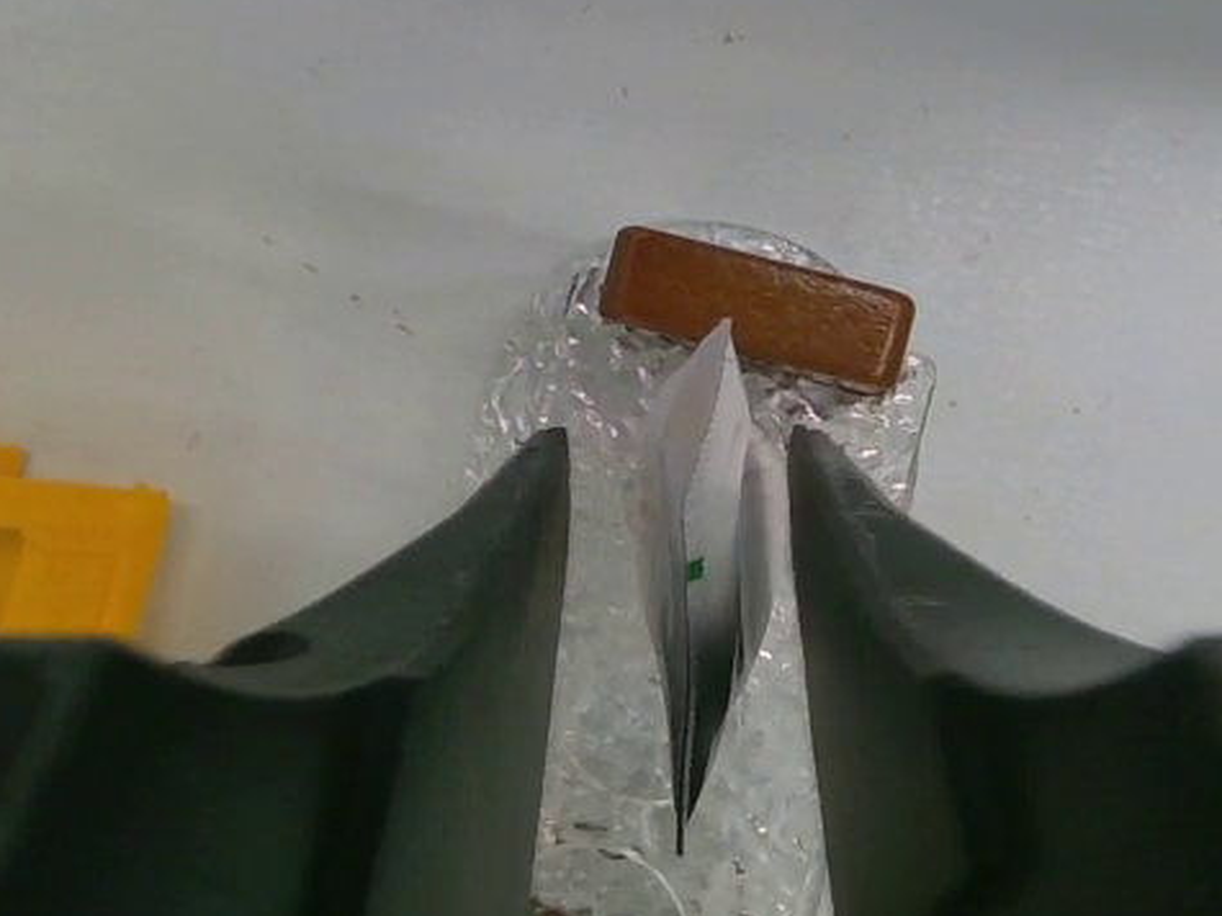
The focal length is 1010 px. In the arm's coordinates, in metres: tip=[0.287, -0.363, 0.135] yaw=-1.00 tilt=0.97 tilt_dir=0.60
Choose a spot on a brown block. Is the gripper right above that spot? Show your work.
Brown block: pixel (760, 307)
Spot straight below the gripper: (709, 427)
Offset right in the image ≈ 0.012 m
Offset up in the image ≈ 0.023 m
Image right, in the arm's axes = (cos(yaw), sin(yaw)) = (cos(-1.00), sin(-1.00)) = (0.540, -0.841)
Image up, in the arm's axes = (-sin(yaw), cos(yaw)) = (0.841, 0.540)
Move = offset right * image right + offset up * image up = 0.012 * (0.540, -0.841) + 0.023 * (0.841, 0.540) = (0.026, 0.002) m
Target = tip + move = (0.287, -0.363) + (0.026, 0.002) = (0.313, -0.361) m
Distance to move = sqrt(0.026^2 + 0.002^2) = 0.026 m
Lined up (within 0.02 m)? 0.026 >= 0.02, so no
